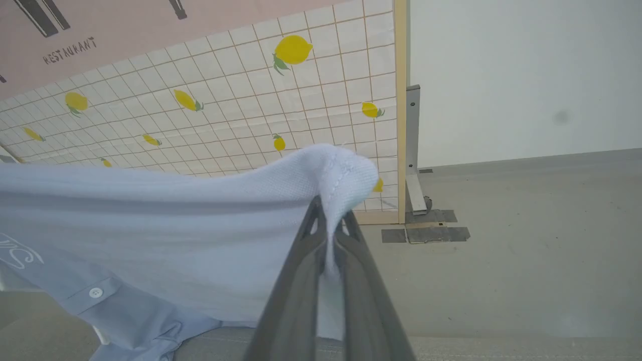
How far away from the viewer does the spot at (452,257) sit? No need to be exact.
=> 0.67 meters
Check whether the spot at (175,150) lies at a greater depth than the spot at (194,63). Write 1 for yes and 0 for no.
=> 1
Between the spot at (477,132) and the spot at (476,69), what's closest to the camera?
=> The spot at (476,69)
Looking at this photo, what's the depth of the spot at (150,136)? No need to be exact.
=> 0.67 meters
